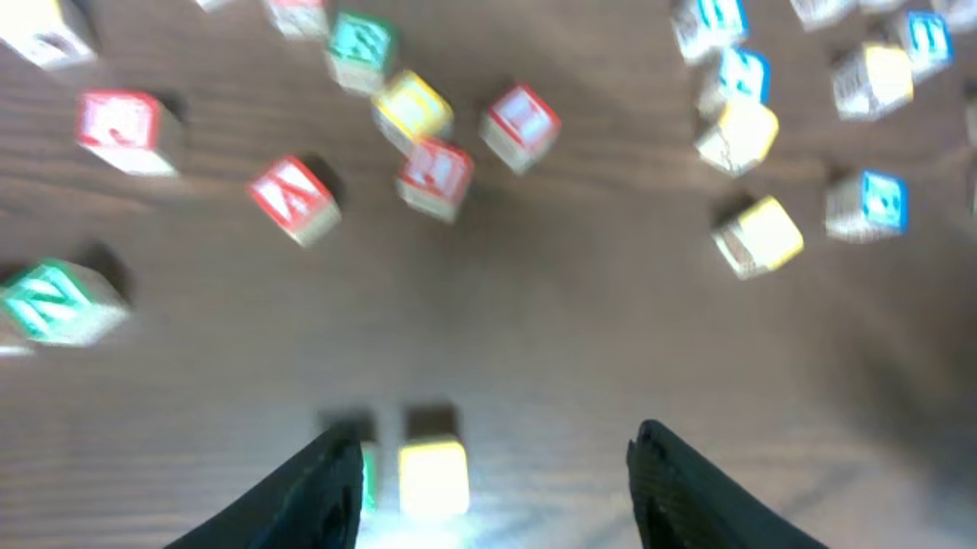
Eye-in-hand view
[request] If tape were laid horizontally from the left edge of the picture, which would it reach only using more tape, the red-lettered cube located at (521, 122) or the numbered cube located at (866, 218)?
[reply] The numbered cube.
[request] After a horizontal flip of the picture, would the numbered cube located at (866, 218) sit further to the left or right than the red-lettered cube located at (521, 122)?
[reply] Left.
